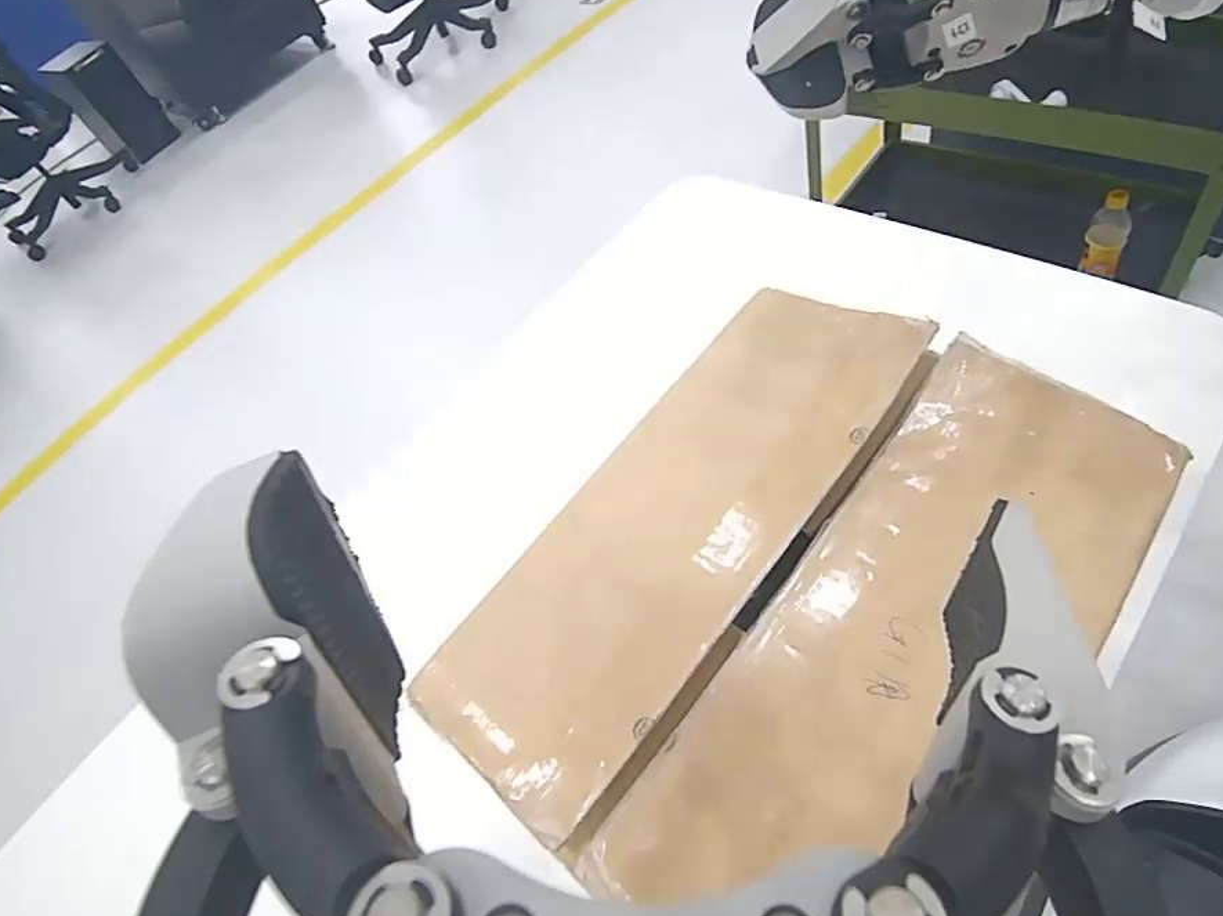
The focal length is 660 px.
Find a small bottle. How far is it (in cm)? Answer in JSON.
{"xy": [1104, 238], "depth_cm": 107.7}
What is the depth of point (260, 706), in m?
0.072
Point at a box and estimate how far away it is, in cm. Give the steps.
Position in the image: (706, 683)
Edge pixels: (568, 864), (1021, 367)
Size in the image = sqrt((1021 - 568)**2 + (864 - 367)**2) = 672 px
Physical size ~ 30.7 cm
Depth = focal length * physical size / size in the image = 660 * 30.7 / 672 = 30.2 cm
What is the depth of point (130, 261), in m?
2.380
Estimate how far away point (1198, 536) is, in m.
1.017
